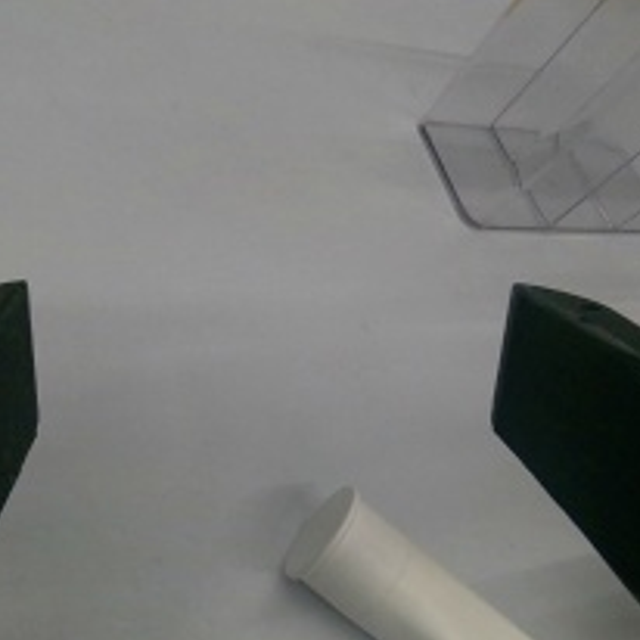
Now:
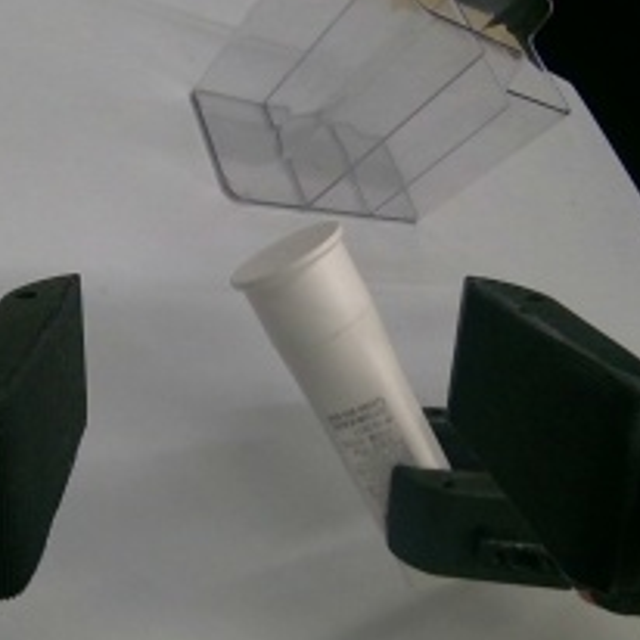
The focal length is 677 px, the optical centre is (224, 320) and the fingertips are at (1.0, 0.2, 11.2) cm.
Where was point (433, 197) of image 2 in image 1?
out of view
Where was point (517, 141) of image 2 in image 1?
out of view
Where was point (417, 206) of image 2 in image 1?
out of view
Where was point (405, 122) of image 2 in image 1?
out of view
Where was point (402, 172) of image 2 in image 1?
out of view
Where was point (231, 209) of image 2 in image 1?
[470, 237]
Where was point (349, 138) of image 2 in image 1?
[596, 155]
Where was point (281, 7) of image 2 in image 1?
[517, 30]
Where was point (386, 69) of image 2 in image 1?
out of view
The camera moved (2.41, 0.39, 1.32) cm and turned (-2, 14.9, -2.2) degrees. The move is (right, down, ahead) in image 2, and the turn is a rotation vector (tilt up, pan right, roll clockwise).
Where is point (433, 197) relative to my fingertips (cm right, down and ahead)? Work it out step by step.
In image 1: out of view, so can't triangulate
Depth ≈ 31.5 cm
Right of the camera = (x - centre x) × depth / focal length = (433 - 224) × 31.5 / 677 = 9.7 cm
Down from the camera = (y - centre y) × depth / focal length = (197 - 320) × 31.5 / 677 = -5.7 cm
Offset = (right, down, depth) - fingertips = (9.7, -5.7, 31.5) - (1.0, 0.2, 11.2) = (8.7, -5.9, 20.3) cm
Between the fingers? no
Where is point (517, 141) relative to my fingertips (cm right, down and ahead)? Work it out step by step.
In image 1: out of view, so can't triangulate
Depth ≈ 28.7 cm
Right of the camera = (x - centre x) × depth / focal length = (517 - 224) × 28.7 / 677 = 12.4 cm
Down from the camera = (y - centre y) × depth / focal length = (141 - 320) × 28.7 / 677 = -7.6 cm
Offset = (right, down, depth) - fingertips = (12.4, -7.6, 28.7) - (1.0, 0.2, 11.2) = (11.4, -7.8, 17.5) cm
Between the fingers? no
